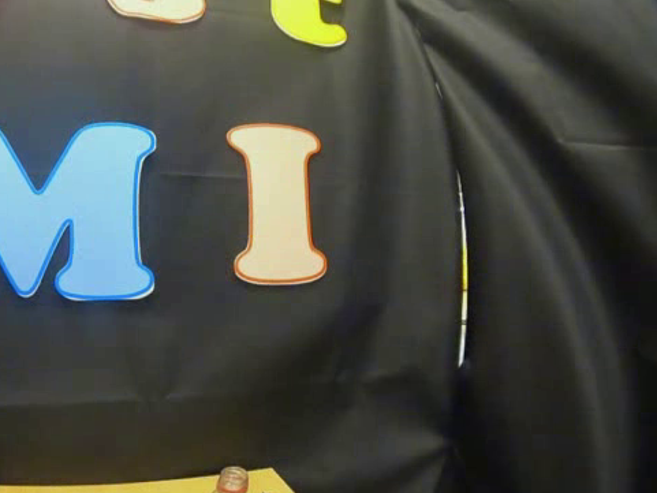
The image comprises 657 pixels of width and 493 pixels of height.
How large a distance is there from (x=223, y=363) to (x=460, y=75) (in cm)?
75.7

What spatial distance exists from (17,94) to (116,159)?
0.588 ft

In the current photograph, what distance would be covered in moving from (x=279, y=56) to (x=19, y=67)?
40.6 centimetres

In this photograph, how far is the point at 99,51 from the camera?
51.6cm

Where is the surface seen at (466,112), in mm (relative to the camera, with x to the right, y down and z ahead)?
(293, -293, 787)

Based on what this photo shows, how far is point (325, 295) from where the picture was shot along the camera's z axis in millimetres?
700

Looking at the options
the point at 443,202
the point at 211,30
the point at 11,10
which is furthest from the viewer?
the point at 443,202

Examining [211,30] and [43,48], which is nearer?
[43,48]

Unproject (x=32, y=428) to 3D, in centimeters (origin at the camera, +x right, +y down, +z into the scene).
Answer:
(-40.5, 29.2, 45.9)

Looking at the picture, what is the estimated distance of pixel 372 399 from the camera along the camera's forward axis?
0.738 m

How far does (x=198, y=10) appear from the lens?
0.613 m

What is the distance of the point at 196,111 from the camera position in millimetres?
591

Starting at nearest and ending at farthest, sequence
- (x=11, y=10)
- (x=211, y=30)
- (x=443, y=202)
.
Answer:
(x=11, y=10)
(x=211, y=30)
(x=443, y=202)

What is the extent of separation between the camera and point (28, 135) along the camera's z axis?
0.459 m

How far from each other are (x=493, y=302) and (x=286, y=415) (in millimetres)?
438

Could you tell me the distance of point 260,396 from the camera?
64.9 centimetres

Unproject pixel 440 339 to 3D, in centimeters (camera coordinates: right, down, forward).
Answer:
(21.9, 17.8, 78.7)

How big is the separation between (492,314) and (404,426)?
0.282m

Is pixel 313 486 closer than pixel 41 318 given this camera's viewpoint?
No

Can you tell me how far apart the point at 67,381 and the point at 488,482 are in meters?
0.791

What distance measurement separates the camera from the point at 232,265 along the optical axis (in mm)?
616

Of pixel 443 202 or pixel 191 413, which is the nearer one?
pixel 191 413

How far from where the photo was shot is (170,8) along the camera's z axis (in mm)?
586
